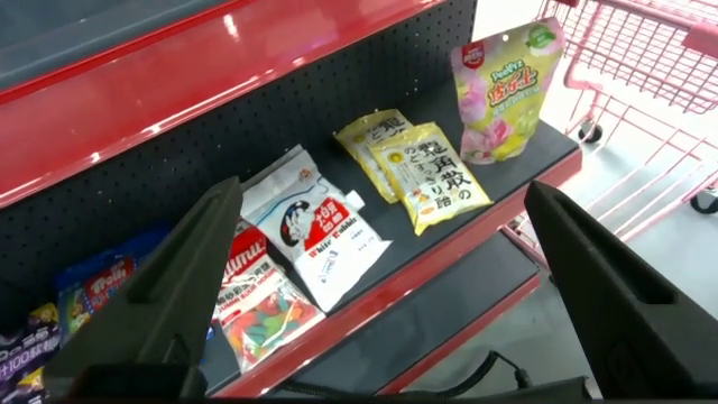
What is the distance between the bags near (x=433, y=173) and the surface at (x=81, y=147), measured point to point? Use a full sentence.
The direct distance between the bags near (x=433, y=173) and the surface at (x=81, y=147) works out to 49.2 centimetres.
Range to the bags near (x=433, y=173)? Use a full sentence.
The distance from the camera to the bags near (x=433, y=173) comes out to 59.2 centimetres.
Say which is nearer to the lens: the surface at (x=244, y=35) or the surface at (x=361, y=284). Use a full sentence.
Between the surface at (x=244, y=35) and the surface at (x=361, y=284), the lens is nearest to the surface at (x=244, y=35).
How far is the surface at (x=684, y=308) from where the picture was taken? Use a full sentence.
The distance between the lens and the surface at (x=684, y=308) is 7.7 centimetres.
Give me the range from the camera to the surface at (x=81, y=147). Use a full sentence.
From the lens, the surface at (x=81, y=147) is about 16.7 centimetres away.
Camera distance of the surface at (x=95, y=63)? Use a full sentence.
Looking through the camera, the surface at (x=95, y=63) is about 16.0 centimetres away.
